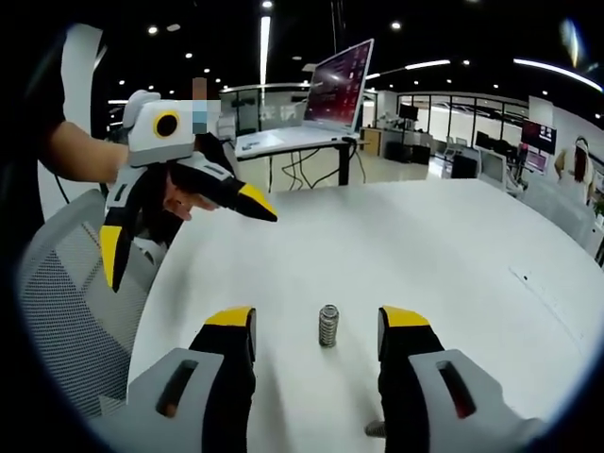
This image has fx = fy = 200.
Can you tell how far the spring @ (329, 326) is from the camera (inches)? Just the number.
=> 5.7
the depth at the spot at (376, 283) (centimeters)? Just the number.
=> 23.8
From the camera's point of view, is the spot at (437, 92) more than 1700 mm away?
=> Yes
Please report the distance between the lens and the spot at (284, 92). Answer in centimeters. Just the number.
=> 477.7
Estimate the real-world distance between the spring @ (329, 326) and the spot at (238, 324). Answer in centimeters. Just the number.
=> 8.9
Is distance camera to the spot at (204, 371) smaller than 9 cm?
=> Yes
